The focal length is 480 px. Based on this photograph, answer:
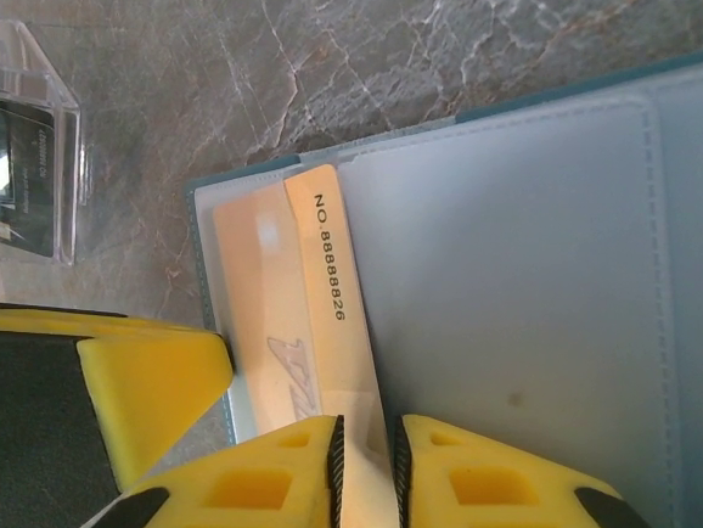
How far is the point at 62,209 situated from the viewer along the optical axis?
264mm

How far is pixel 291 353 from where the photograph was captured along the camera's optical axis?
0.372 feet

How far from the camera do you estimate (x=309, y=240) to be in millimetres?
102

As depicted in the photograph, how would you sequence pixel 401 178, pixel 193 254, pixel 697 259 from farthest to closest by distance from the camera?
pixel 193 254
pixel 401 178
pixel 697 259

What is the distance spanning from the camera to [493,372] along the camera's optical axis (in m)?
0.079

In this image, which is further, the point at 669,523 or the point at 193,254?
the point at 193,254

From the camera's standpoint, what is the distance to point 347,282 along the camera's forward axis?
9.7 centimetres

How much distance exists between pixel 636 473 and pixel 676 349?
0.066 feet

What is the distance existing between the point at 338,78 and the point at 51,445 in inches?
3.88

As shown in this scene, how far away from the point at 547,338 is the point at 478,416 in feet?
0.068

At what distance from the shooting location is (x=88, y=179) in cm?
24.0

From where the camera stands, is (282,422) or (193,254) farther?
(193,254)

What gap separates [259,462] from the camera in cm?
7.1

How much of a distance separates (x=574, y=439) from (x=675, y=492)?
1.4cm

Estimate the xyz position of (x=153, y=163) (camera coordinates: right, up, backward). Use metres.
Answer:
(-0.073, 0.037, -0.178)

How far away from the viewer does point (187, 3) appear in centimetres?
14.1

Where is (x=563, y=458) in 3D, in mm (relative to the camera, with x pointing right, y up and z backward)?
(33, -30, -73)
